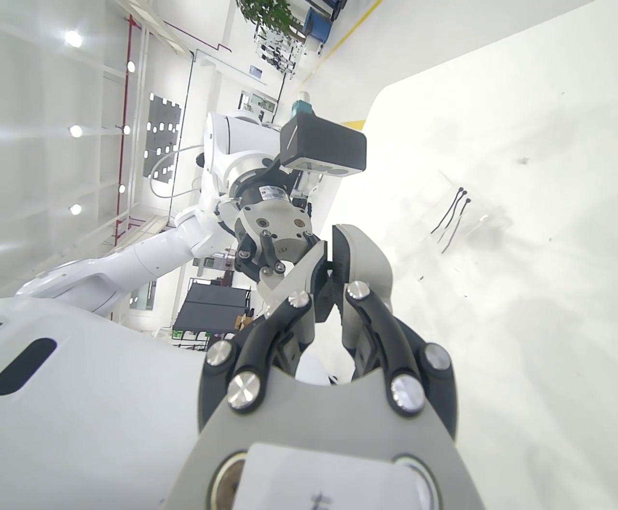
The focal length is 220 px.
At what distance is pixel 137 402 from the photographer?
0.289 metres

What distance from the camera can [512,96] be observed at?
302 mm

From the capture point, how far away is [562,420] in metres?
0.190

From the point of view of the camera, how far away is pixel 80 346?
29.8 centimetres

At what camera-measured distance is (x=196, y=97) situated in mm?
6758

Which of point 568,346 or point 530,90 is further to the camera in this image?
point 530,90

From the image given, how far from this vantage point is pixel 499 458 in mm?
221

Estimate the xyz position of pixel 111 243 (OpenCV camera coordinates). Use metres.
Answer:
(-7.256, 0.149, 7.233)

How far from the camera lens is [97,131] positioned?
237.71 inches

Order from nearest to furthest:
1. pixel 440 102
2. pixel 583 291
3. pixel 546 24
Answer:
pixel 583 291 < pixel 546 24 < pixel 440 102

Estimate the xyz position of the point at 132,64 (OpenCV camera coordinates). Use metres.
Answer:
(-5.641, -5.038, 6.221)

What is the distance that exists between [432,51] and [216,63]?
7.635 meters

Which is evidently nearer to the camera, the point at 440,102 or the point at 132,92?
the point at 440,102

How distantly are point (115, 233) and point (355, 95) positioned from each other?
29.052ft

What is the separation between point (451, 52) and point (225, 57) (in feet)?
25.241

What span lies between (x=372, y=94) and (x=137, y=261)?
254.8 cm

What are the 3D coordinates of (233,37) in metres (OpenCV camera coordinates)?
(-2.740, -5.843, 6.276)

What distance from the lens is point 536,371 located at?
0.213m

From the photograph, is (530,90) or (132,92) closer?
(530,90)

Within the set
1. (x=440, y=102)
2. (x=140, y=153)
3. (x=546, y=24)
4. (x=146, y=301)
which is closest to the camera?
(x=546, y=24)

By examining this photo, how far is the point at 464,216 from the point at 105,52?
9.658 meters

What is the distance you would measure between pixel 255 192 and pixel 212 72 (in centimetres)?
888.9

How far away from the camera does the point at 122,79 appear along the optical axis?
20.957 feet
